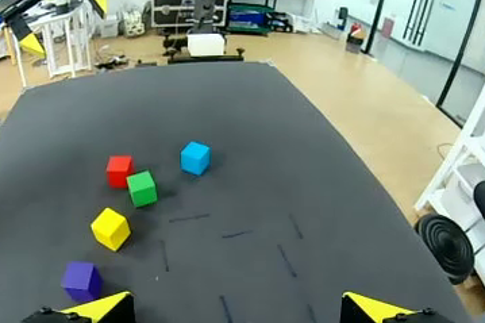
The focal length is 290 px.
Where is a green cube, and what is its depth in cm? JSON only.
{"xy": [141, 185], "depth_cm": 32.9}
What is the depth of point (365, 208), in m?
0.392
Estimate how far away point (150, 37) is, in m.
3.127
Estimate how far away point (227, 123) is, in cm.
49.3
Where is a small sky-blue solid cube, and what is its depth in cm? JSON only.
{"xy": [195, 153], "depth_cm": 38.1}
